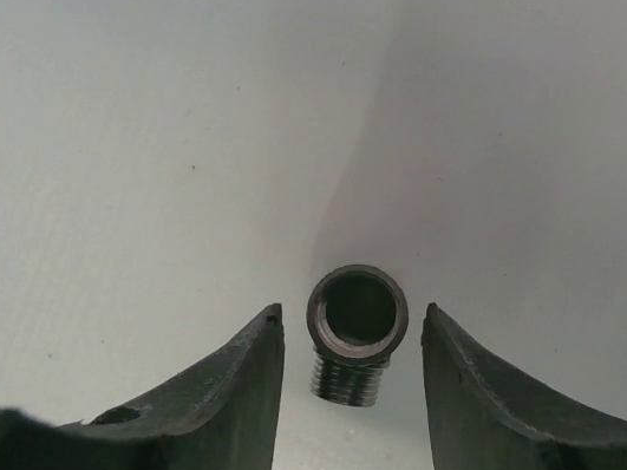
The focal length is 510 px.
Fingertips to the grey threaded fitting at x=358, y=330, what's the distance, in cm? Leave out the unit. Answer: 1.4
